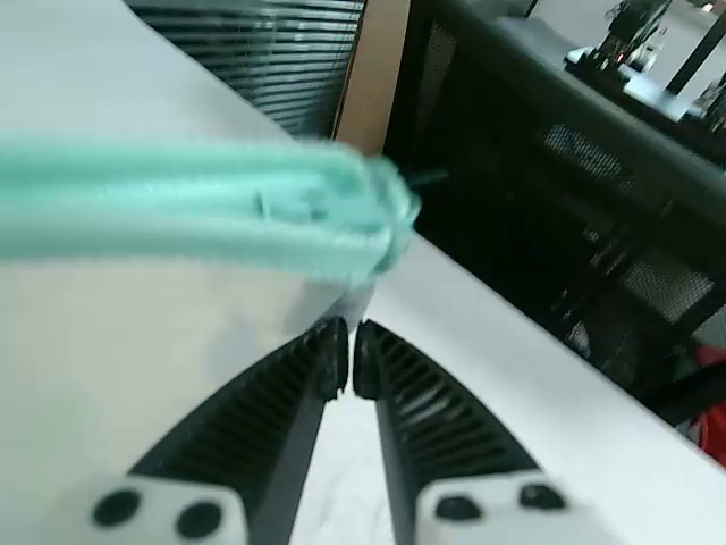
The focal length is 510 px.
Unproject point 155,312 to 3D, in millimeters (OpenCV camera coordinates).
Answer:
(-130, 24, 306)

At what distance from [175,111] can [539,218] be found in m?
0.395

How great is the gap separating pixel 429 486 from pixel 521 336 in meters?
0.397

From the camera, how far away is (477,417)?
102mm

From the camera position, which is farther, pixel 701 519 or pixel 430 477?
pixel 701 519

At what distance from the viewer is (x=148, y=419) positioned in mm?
257

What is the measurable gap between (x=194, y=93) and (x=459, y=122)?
0.973 feet

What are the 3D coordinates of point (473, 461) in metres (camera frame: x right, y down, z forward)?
(0.018, 0.033, 0.090)

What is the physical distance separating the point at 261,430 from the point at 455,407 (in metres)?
0.039

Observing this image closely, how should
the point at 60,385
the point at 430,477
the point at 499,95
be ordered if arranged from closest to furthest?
the point at 430,477 < the point at 60,385 < the point at 499,95

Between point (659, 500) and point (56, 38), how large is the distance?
2.323 ft

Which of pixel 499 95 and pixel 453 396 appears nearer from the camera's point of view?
pixel 453 396

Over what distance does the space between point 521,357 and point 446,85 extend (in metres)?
0.309

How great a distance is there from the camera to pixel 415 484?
0.281ft

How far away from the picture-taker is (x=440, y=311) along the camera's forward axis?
0.443 meters

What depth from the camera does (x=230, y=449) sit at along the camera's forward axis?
0.306 feet

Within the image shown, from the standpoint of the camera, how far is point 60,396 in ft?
0.825

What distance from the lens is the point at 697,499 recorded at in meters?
0.391

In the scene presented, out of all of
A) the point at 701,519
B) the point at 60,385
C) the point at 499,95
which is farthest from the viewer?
the point at 499,95

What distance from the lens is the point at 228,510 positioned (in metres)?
0.075

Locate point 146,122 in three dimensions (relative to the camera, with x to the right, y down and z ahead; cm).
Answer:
(-21.6, -14.3, 48.9)

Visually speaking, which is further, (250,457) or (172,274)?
(172,274)

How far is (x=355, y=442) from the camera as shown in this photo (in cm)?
31.0
